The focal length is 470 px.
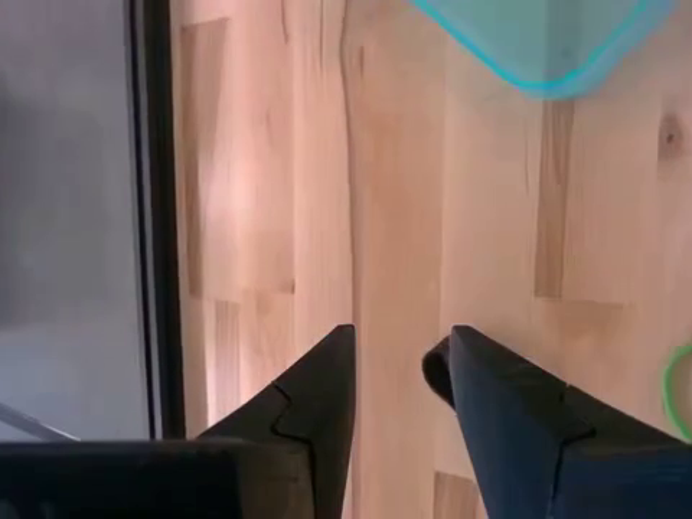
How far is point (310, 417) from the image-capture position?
6.4cm

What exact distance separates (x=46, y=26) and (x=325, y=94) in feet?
6.574

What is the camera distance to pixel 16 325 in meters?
2.052

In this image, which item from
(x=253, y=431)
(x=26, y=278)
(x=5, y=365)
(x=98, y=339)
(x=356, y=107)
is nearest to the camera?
(x=253, y=431)

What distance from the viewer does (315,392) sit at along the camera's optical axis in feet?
0.234

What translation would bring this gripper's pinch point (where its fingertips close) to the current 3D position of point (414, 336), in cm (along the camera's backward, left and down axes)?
(-12.7, -2.1, 1.9)

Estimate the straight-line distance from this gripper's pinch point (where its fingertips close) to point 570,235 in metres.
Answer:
0.123

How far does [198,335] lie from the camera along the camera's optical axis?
313 millimetres

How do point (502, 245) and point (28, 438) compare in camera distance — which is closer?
point (502, 245)

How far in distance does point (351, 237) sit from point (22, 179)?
2.144 meters

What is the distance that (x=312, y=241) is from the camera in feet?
0.858

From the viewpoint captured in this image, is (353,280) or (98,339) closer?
(353,280)

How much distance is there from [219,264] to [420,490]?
176mm

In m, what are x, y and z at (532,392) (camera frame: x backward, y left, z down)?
(-0.070, -0.029, 0.020)

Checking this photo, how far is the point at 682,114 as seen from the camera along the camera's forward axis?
172 mm

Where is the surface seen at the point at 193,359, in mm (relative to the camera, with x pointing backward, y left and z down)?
(-317, 103, 68)

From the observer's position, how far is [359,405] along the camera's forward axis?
255 millimetres

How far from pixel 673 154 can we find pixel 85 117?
1898 mm

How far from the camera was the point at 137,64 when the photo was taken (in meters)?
0.296

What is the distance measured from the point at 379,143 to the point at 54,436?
2267 millimetres

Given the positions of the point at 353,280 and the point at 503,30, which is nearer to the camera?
the point at 503,30

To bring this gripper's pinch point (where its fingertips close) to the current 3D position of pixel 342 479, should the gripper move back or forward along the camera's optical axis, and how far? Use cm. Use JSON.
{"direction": "back", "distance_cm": 2.6}

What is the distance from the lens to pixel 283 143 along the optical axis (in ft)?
0.870

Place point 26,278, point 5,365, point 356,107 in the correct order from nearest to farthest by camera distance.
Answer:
point 356,107, point 26,278, point 5,365

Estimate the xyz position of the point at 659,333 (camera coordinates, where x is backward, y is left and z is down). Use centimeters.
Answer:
(-18.1, -12.6, 3.0)

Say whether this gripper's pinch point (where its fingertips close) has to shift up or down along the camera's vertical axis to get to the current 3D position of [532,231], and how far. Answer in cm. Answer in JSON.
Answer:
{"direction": "up", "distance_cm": 3.3}

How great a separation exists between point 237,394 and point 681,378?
0.787 feet
